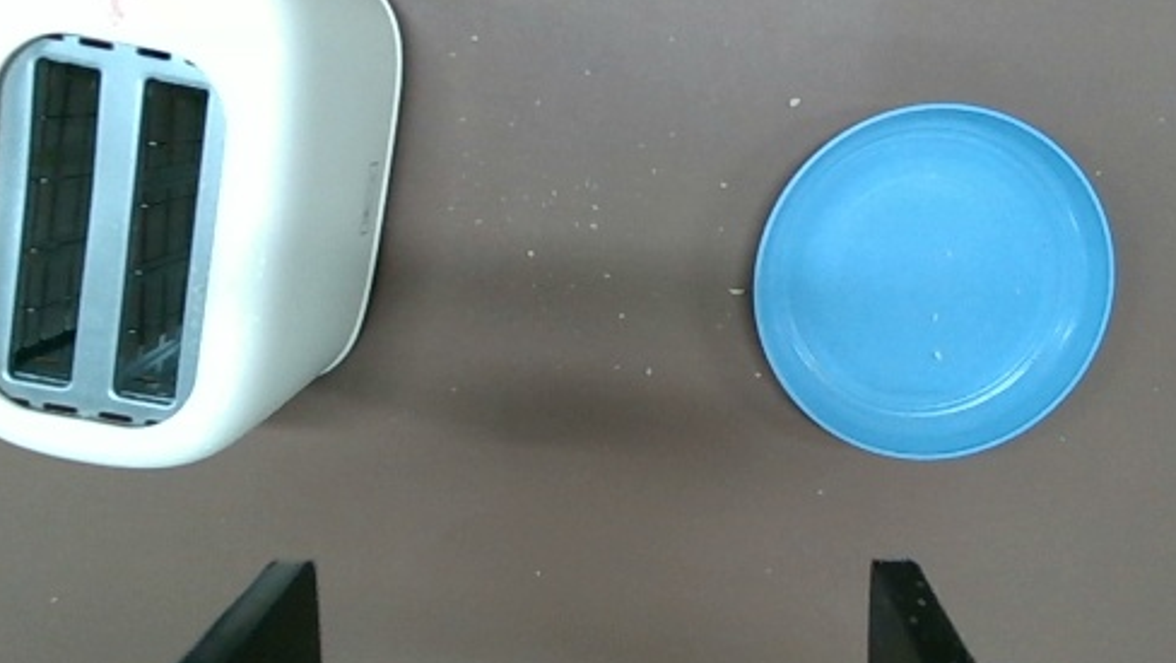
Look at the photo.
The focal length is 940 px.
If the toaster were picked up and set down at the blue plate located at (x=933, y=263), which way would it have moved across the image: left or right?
right
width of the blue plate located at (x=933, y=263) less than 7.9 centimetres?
no
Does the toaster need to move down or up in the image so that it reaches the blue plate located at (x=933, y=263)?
down
